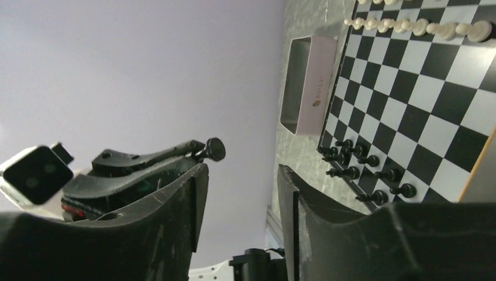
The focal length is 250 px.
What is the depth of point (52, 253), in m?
0.04
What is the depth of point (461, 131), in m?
0.22
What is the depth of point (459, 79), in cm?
22.2
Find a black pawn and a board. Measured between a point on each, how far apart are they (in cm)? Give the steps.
Black pawn: pixel (389, 175), depth: about 28.5 cm
Board: pixel (412, 108), depth: about 26.9 cm
Offset across the image: about 7.6 cm
Depth offset = 28.5 - 26.9 = 1.6 cm
Total distance = sqrt(offset across the image^2 + depth offset^2) = sqrt(7.6^2 + 1.6^2) = 7.8 cm
